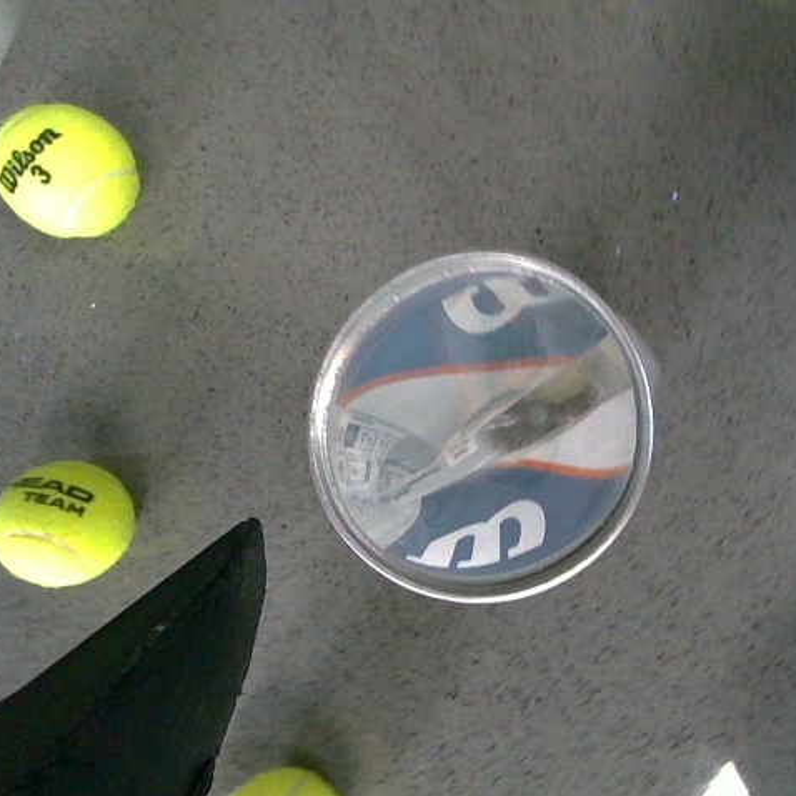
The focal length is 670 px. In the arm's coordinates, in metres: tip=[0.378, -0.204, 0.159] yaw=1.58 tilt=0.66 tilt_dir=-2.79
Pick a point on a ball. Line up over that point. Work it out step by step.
Ball: pixel (62, 523)
Where the gripper would land: (558, 525)
Offset right in the picture ≈ -0.257 m
Offset up in the picture ≈ -0.018 m
Picture right, in the arm's axes = (cos(yaw), sin(yaw)) = (cos(1.58), sin(1.58)) = (-0.009, 1.000)
Picture up, in the arm's axes = (-sin(yaw), cos(yaw)) = (-1.000, -0.009)
Move = offset right × picture right + offset up × picture up = -0.257 × (-0.009, 1.000) + (-0.018) × (-1.000, -0.009) = (0.020, -0.257) m
Target = tip + move = (0.378, -0.204) + (0.020, -0.257) = (0.398, -0.461) m
Length of the move = √(0.020² + (-0.257)²) = 0.258 m
Already lined up (within 0.02 m)? 0.258 ≥ 0.02, so no
